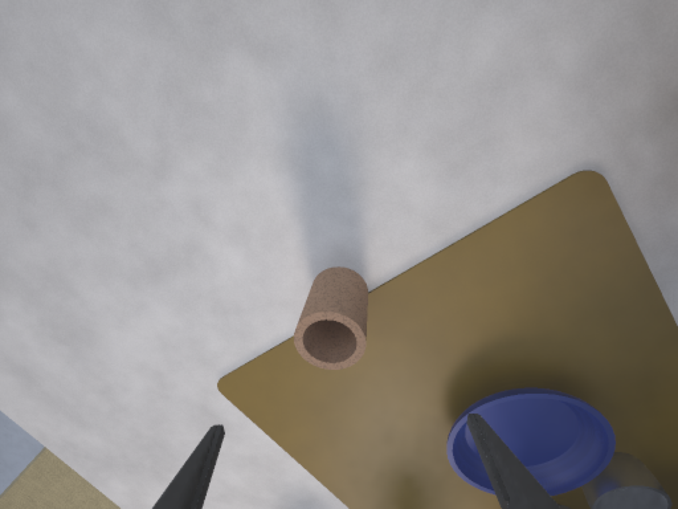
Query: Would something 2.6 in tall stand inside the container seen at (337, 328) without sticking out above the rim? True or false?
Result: false
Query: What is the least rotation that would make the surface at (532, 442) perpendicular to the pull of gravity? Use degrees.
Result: 0
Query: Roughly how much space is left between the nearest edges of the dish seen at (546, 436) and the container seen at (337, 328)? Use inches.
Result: 3.4
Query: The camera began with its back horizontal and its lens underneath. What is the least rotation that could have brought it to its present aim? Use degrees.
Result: 27
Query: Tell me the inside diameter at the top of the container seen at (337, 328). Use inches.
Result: 1.0
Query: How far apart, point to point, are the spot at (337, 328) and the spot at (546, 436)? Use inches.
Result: 6.1
